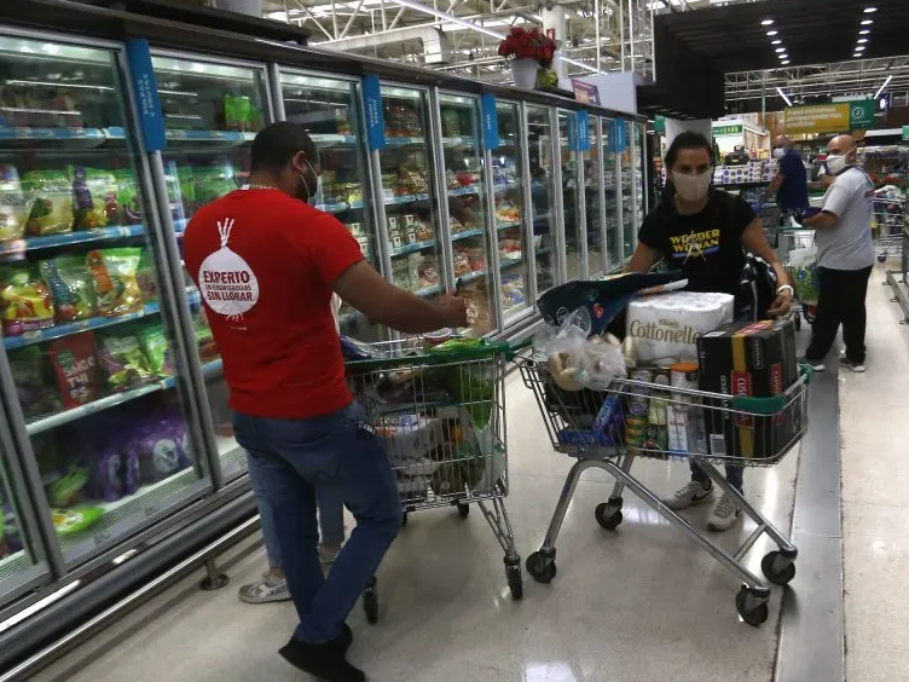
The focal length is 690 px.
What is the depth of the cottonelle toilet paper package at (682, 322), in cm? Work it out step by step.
Edge pixels: (626, 322), (732, 322)
Actual size ≈ 35.0 cm
Size in pixels = 732 - 626 = 106 px
Distance = focal length · actual size / size in pixels = 690 · 35.0 / 106 = 227.8 cm
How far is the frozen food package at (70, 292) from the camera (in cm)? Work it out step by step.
Edge pixels: (60, 255), (76, 321)
Actual size ≈ 27.7 cm
Size in pixels = √((76 - 60)² + (321 - 255)²) = 68 px
Distance = focal length · actual size / size in pixels = 690 · 27.7 / 68 = 281.1 cm
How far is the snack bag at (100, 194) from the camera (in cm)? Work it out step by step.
Edge pixels: (89, 167), (89, 229)
Actual size ≈ 25.7 cm
Size in pixels = 229 - 167 = 62 px
Distance = focal length · actual size / size in pixels = 690 · 25.7 / 62 = 286.0 cm
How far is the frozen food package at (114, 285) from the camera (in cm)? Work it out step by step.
Edge pixels: (114, 247), (114, 315)
Actual size ≈ 28.9 cm
Size in pixels = 315 - 247 = 68 px
Distance = focal length · actual size / size in pixels = 690 · 28.9 / 68 = 293.2 cm
